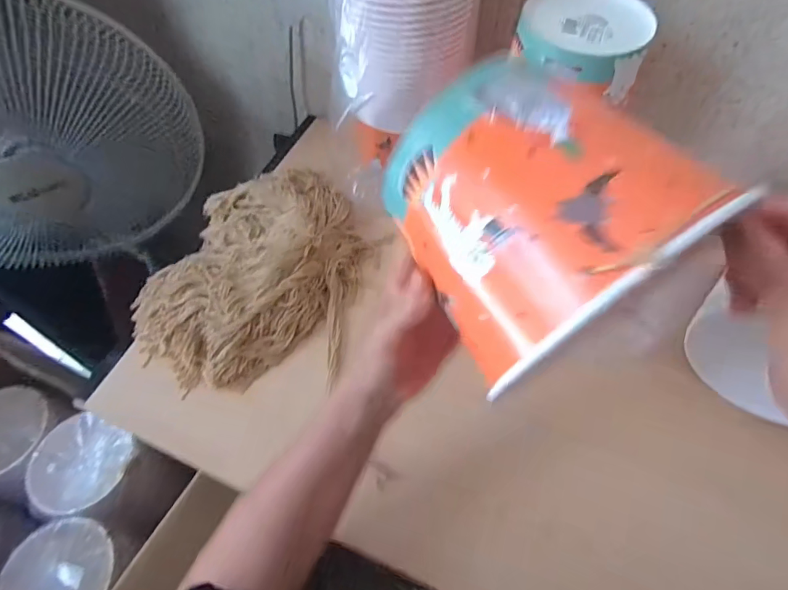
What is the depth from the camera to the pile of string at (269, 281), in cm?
59.1
